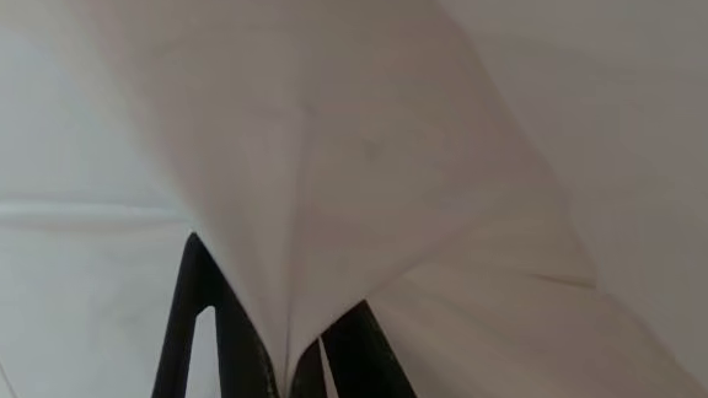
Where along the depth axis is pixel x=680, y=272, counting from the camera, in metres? 0.592
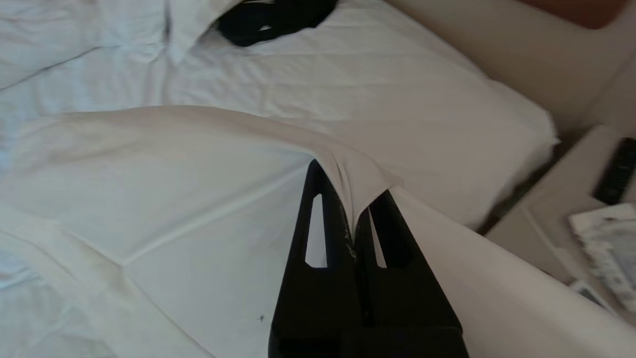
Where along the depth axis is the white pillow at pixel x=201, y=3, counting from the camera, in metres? 0.842
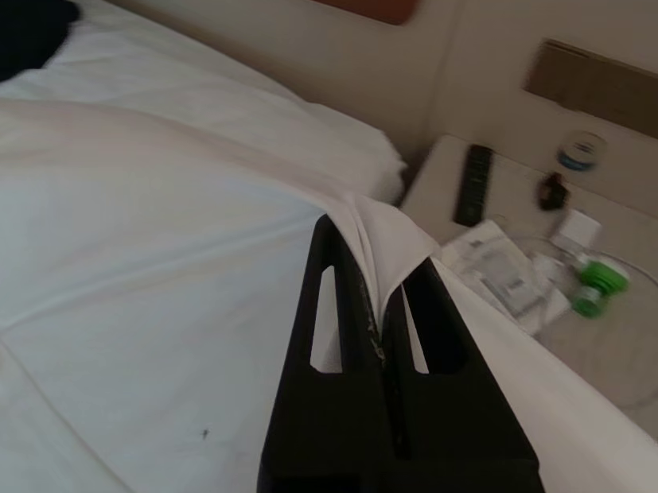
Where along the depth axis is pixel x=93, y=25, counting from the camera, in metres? 0.986
